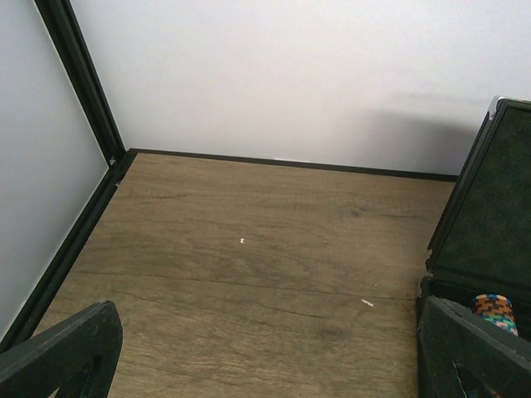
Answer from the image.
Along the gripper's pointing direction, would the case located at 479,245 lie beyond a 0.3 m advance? No.
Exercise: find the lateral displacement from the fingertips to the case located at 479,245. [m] right: 0.237
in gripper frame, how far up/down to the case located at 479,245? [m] down: 0.125
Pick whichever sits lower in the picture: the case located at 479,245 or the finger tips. The finger tips.
